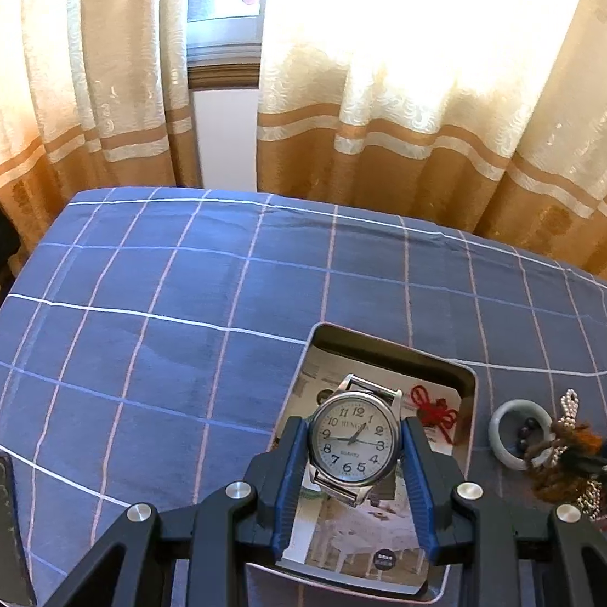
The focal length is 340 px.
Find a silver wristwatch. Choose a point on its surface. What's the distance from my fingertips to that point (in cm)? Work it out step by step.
Where the fingertips would meet: pixel (350, 426), depth ~ 13.1 cm
Silver wristwatch: pixel (355, 440), depth ~ 11.2 cm
Forward = object depth - fingertip depth = 11.2 - 13.1 = -1.9 cm
Right of the fingertips ~ 0.2 cm
Down from the fingertips ~ 0.0 cm
Straight-line distance = sqrt(forward**2 + right**2 + down**2) = sqrt((-1.9)**2 + 0.2**2 + 0.0**2) = 1.9 cm
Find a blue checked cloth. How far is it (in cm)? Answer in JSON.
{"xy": [142, 351], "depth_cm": 28.0}
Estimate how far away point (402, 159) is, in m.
0.638
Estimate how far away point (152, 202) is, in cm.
38.0
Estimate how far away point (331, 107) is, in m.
0.600
